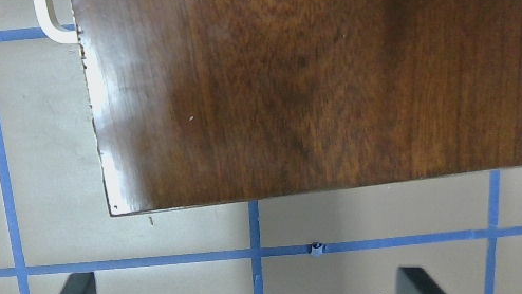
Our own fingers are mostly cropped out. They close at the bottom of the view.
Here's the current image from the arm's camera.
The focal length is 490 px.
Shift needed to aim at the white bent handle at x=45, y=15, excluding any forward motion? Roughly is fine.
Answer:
left: 0.11 metres, up: 0.10 metres
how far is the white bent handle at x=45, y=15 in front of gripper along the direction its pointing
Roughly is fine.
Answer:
0.15 metres
